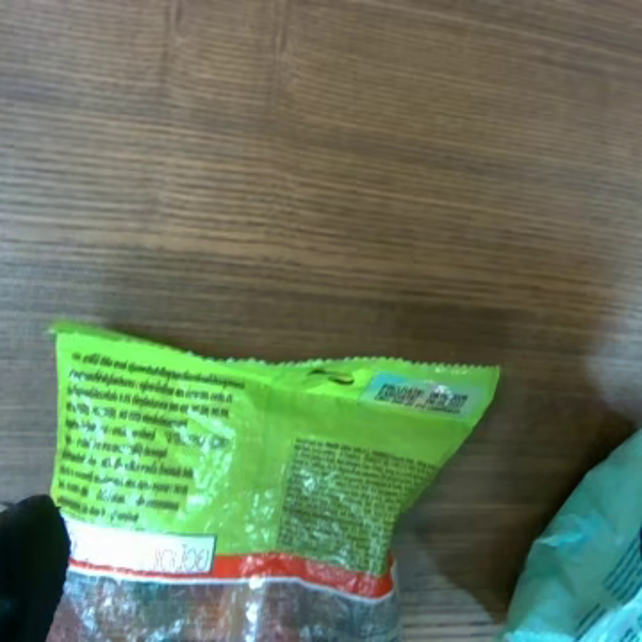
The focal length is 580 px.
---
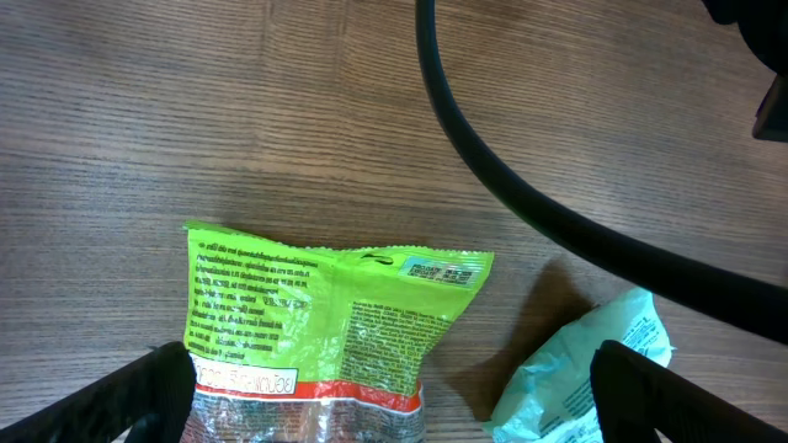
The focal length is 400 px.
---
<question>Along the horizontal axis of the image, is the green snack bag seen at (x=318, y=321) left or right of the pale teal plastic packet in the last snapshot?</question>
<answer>Left.</answer>
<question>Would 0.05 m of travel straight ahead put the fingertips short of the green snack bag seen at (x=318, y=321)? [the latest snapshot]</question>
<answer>Yes.</answer>
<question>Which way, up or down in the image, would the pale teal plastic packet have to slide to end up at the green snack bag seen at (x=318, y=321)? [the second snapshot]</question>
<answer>Up.</answer>
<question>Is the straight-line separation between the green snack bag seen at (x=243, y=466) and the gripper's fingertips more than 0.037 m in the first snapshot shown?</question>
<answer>Yes.</answer>
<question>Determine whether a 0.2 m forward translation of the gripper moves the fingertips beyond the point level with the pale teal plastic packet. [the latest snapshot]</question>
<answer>Yes.</answer>
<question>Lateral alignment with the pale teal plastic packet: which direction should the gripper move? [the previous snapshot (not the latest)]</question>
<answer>Right.</answer>
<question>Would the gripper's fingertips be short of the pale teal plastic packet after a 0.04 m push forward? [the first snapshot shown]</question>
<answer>Yes.</answer>
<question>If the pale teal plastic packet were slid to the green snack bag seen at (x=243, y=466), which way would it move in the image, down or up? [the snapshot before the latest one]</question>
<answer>Up.</answer>
